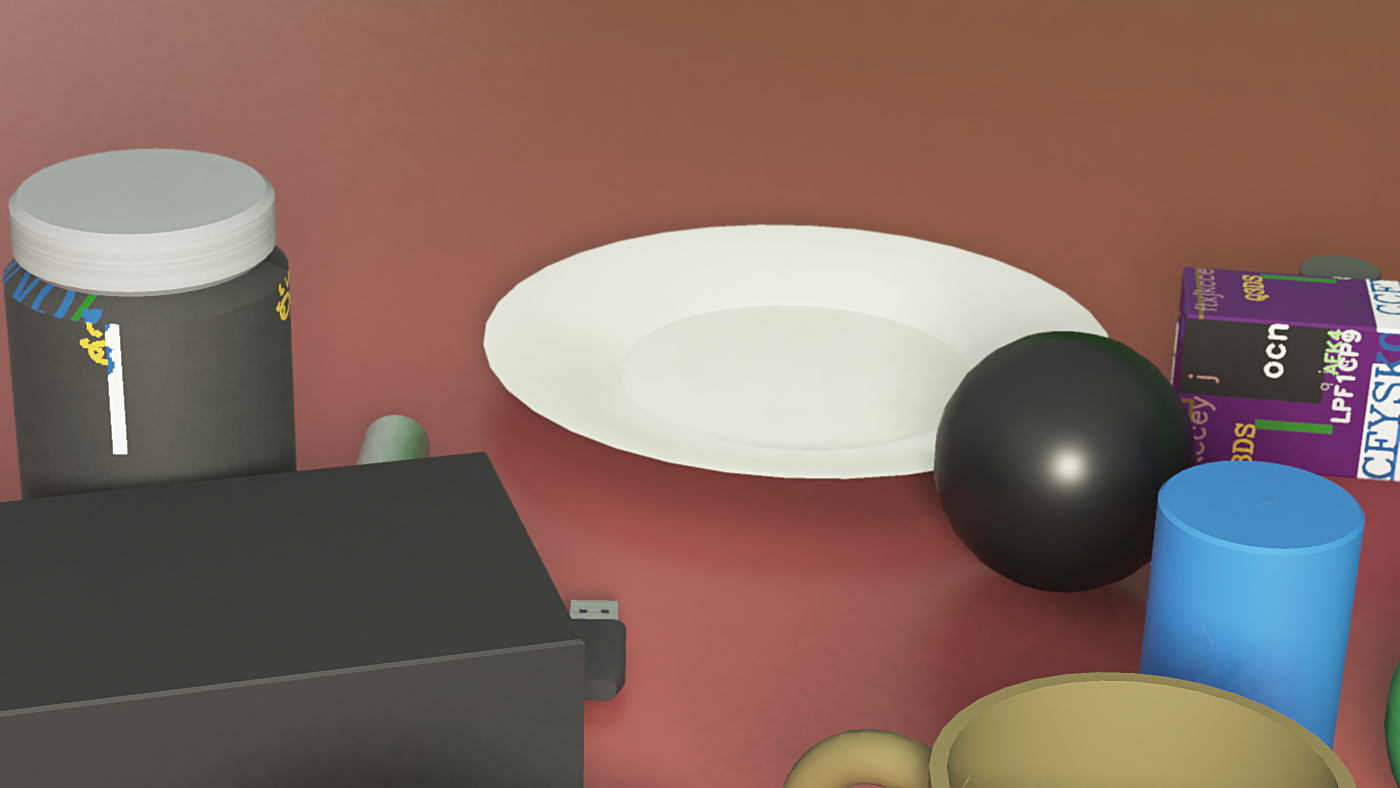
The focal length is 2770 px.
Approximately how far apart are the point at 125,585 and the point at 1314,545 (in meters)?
0.24

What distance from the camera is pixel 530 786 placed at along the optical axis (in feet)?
1.89

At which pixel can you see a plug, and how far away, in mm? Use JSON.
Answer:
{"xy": [601, 647], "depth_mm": 659}

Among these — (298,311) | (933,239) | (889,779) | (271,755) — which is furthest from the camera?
(933,239)

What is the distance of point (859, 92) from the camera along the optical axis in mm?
1069

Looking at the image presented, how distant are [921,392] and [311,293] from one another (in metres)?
0.20

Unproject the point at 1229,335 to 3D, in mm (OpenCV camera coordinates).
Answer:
(145, -16, 758)

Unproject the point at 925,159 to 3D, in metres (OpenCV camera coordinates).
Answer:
(0.082, -0.085, 1.001)

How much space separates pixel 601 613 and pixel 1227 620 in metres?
0.18

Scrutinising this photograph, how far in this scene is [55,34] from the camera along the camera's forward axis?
3.643 ft

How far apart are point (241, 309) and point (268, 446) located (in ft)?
0.12

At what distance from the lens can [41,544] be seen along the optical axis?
1.963 feet

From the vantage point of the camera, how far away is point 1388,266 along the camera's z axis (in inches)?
36.11

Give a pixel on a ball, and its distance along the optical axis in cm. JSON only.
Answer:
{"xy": [1060, 459], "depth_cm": 66.8}

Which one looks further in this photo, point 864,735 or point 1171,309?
point 1171,309

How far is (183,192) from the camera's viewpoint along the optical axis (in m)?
0.64

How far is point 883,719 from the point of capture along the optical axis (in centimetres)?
64.8

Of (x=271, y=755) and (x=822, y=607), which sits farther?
(x=822, y=607)

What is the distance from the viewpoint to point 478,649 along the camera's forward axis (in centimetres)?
56.2
